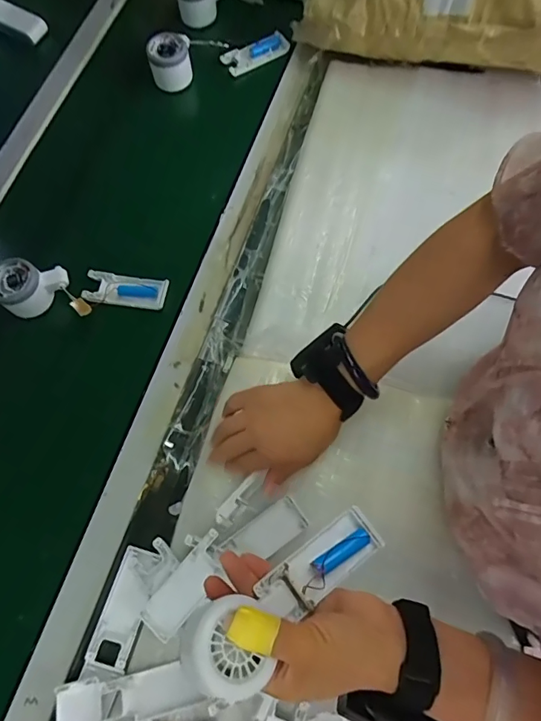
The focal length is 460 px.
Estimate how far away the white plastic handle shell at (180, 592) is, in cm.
44.8
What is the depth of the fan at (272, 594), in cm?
33.2
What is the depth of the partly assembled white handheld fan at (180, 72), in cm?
69.2
